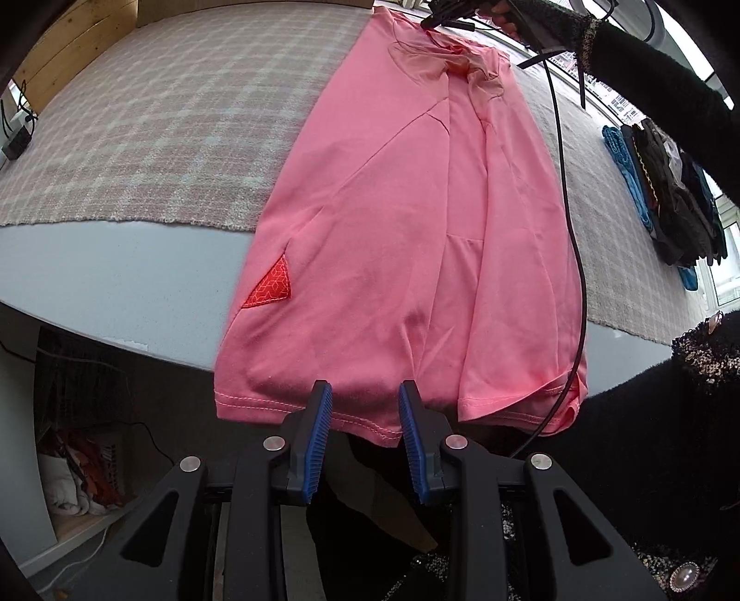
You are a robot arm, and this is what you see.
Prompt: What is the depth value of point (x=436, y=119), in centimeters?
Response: About 19.2cm from the camera.

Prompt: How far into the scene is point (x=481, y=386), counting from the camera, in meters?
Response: 0.151m.

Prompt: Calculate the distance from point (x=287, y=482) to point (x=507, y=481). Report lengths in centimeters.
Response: Roughly 6.0cm.

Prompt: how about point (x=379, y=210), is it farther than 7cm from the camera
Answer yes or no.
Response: Yes.

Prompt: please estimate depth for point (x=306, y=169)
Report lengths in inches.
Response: Somewhere near 6.1in.

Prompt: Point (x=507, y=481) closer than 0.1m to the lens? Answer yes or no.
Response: Yes.

